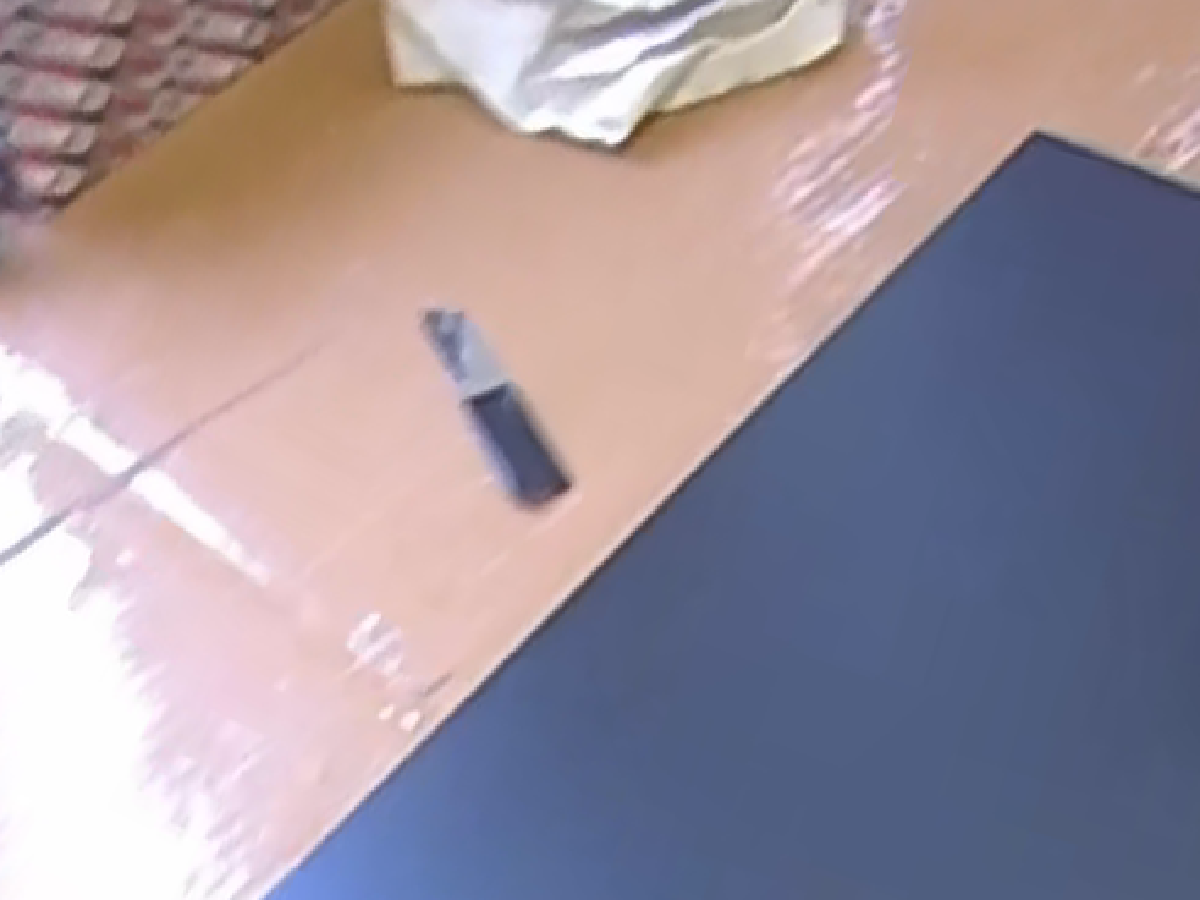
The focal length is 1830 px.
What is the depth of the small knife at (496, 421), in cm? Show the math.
Edge pixels: (437, 307), (549, 503)
Physical size across the line of sight ≈ 8.5 cm
Size in the image = √((549 − 437)² + (503 − 307)²) = 226 px
Distance = focal length × physical size / size in the image = 1830 × 8.5 / 226 = 68.8 cm
